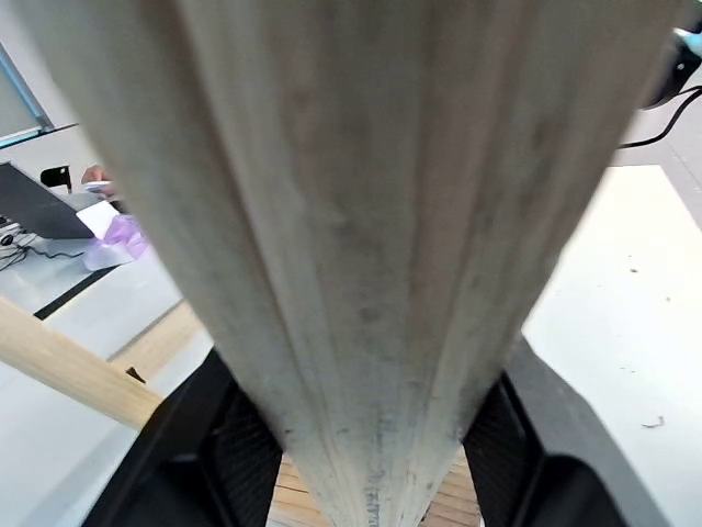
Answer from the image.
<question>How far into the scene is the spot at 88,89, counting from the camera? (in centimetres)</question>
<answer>3.3 cm</answer>
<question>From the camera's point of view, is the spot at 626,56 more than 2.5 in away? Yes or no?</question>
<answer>no</answer>
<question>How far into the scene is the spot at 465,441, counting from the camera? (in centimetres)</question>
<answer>7.7 cm</answer>
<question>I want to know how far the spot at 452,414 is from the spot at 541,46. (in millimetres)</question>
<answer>57 mm</answer>
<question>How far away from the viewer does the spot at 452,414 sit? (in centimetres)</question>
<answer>6.4 cm</answer>
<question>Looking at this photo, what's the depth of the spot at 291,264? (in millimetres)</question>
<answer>43 mm</answer>
